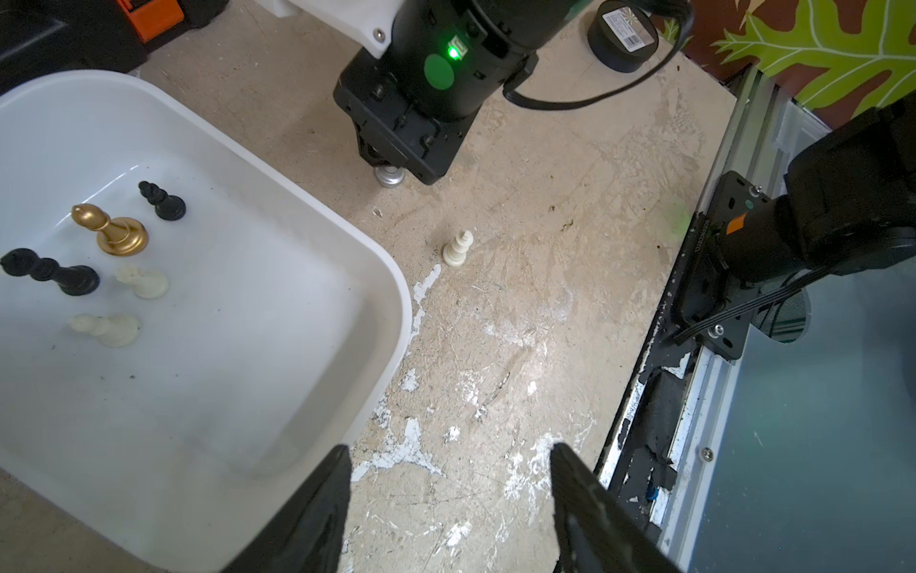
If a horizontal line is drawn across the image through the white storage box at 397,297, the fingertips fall below it.
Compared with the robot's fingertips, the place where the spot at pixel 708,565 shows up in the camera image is lower.
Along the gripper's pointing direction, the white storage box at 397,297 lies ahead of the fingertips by 105 millimeters.
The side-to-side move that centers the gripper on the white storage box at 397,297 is 34 millimeters left.
